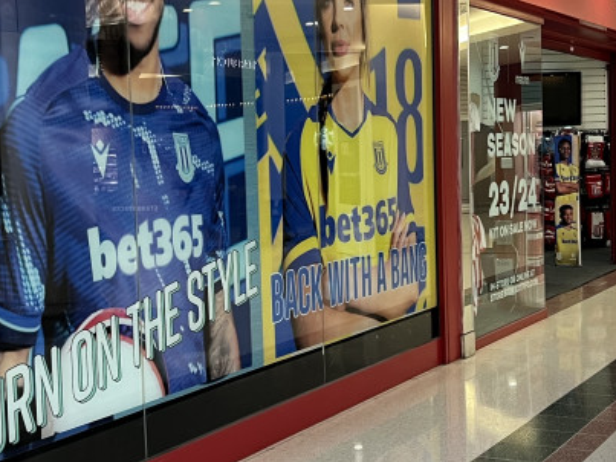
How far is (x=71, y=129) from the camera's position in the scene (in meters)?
3.80

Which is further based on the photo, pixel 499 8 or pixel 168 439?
pixel 499 8

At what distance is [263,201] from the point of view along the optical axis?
503cm

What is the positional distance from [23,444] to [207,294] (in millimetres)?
1234

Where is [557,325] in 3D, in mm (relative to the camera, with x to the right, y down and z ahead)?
(1895, 722, 8430)

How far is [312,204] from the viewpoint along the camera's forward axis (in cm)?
544

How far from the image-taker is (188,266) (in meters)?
4.47

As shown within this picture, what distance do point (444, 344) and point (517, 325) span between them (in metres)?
1.42

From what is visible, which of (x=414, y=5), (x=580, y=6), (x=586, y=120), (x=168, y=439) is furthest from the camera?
(x=586, y=120)

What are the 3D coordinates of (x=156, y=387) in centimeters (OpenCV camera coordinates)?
(-60, 62, 425)

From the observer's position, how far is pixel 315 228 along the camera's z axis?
5.45 meters

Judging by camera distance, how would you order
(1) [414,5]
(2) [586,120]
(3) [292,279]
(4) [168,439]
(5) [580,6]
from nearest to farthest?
(4) [168,439], (3) [292,279], (1) [414,5], (5) [580,6], (2) [586,120]

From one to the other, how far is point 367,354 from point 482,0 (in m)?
2.69

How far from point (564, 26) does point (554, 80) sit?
3858 mm

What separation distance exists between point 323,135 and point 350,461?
1705 mm

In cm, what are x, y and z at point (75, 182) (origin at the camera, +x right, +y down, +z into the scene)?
(-84, -17, 383)

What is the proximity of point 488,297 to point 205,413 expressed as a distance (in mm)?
3484

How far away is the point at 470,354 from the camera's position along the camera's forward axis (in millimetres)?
7146

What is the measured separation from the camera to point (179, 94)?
4.45 meters

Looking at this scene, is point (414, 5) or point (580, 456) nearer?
point (580, 456)

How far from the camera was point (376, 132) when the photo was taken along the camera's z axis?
20.0ft

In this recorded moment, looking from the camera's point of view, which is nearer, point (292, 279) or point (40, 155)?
point (40, 155)

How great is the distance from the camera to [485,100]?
733 centimetres
